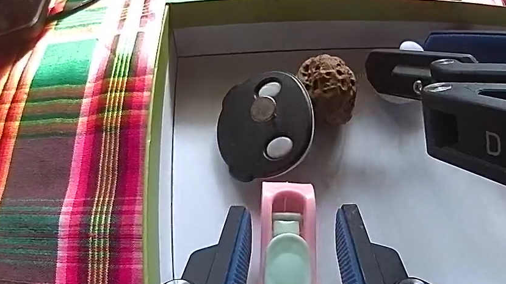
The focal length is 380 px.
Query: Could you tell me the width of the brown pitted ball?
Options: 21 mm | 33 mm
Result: 21 mm
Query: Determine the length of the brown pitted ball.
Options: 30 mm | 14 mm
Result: 30 mm
